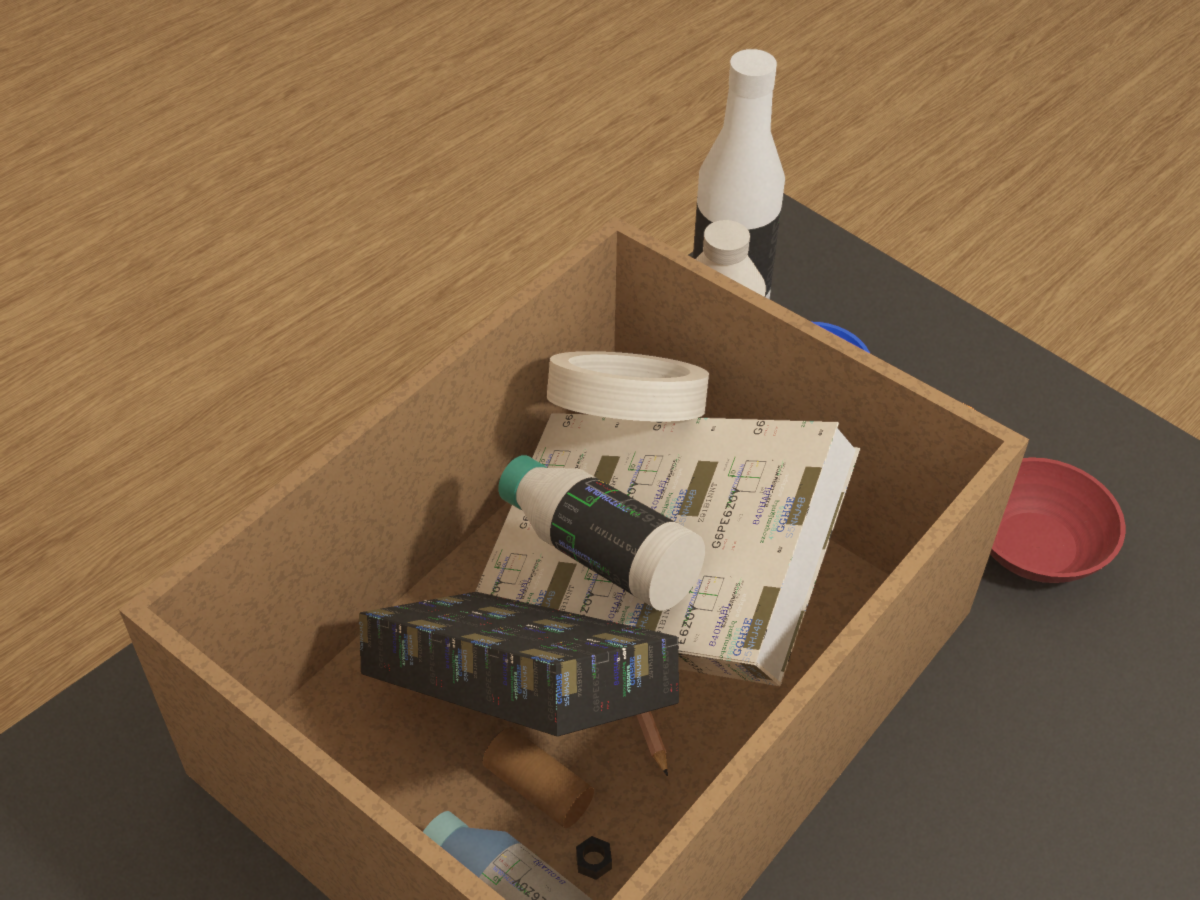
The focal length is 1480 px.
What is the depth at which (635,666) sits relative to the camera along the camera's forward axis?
2.535ft

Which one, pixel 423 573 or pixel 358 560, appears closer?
pixel 358 560

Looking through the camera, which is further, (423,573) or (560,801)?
(423,573)

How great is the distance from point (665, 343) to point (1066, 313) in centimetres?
164.4

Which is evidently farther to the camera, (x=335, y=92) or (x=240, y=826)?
(x=335, y=92)

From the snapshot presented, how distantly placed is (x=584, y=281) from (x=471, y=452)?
5.15 inches

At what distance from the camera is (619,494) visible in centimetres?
83.3

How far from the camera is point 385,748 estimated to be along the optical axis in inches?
34.93

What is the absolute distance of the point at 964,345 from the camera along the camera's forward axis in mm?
1120

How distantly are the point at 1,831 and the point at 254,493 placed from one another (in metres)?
1.35

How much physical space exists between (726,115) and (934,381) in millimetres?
260

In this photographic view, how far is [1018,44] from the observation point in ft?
9.70

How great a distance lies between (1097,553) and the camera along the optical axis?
0.97 m

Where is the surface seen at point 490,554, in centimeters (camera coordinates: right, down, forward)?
(-7.3, 6.9, 98.3)

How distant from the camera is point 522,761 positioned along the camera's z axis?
33.53 inches

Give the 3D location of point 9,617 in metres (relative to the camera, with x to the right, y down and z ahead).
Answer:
(-0.812, 0.230, 2.033)

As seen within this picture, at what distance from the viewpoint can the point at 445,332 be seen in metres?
2.41
